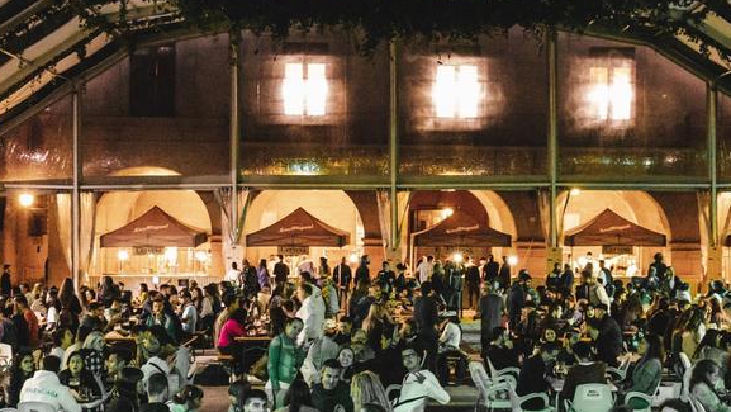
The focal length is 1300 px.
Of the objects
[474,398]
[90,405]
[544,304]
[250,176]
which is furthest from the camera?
[250,176]

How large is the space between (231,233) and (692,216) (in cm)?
861

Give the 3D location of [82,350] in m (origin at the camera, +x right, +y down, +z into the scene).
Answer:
(-2.43, 1.25, 11.19)

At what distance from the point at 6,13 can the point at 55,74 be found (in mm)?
4100

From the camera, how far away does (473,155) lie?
77.0 ft

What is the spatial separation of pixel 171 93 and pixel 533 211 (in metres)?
7.03

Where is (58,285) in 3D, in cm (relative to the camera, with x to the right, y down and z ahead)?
(-596, 156, 2533)

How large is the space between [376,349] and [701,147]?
12.3 m

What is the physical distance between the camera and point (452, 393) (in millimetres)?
15212

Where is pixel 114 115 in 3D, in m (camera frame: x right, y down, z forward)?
(-4.46, -1.59, 23.30)

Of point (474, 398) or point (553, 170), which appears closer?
point (474, 398)

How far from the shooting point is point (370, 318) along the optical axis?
1393 cm

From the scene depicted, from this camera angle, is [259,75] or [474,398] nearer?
[474,398]

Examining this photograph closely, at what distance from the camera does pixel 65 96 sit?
76.3ft

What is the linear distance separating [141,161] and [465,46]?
6.15 meters

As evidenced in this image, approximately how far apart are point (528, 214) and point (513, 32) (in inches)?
138

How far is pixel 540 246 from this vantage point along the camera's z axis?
963 inches

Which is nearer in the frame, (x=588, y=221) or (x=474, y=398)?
(x=474, y=398)

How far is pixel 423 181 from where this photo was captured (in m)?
23.3

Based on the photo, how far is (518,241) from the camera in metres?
24.8

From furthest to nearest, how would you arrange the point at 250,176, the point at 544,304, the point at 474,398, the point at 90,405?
the point at 250,176 > the point at 544,304 > the point at 474,398 > the point at 90,405

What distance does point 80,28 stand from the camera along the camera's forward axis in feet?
69.3

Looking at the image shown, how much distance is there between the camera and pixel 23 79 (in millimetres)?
21761
